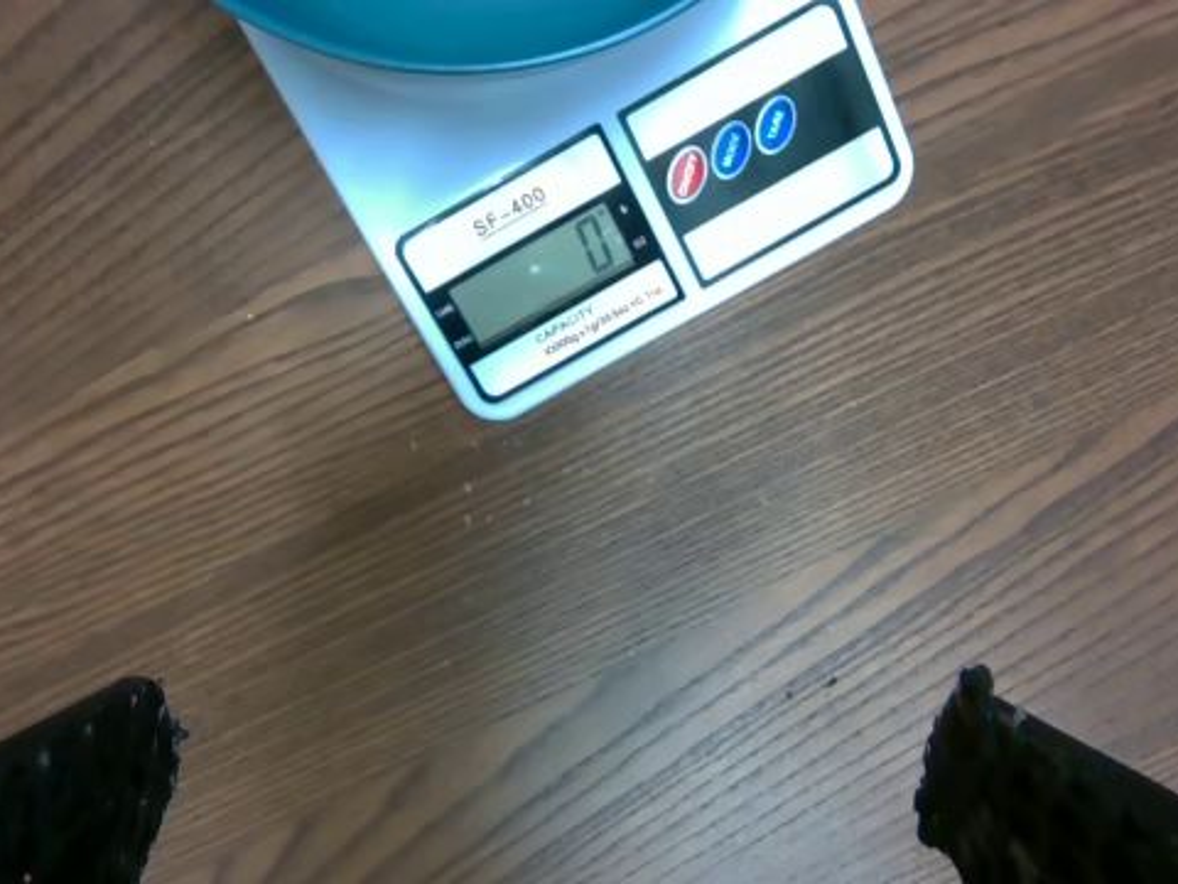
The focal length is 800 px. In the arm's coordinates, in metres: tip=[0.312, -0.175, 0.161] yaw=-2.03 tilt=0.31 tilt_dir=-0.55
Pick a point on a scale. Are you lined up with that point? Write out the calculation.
Scale: pixel (580, 192)
Where the gripper would land: (547, 471)
Offset right in the image ~ 0.009 m
Offset up in the image ~ 0.085 m
Image right, in the arm's axes = (cos(yaw), sin(yaw)) = (cos(-2.03), sin(-2.03)) = (-0.443, -0.896)
Image up, in the arm's axes = (-sin(yaw), cos(yaw)) = (0.896, -0.443)
Move = offset right * image right + offset up * image up = 0.009 * (-0.443, -0.896) + 0.085 * (0.896, -0.443) = (0.072, -0.046) m
Goal = tip + move = (0.312, -0.175) + (0.072, -0.046) = (0.384, -0.221) m
Length of the move = sqrt(0.072**2 + (-0.046)**2) = 0.085 m
Lined up (within 0.02 m)? 0.085 >= 0.02, so no
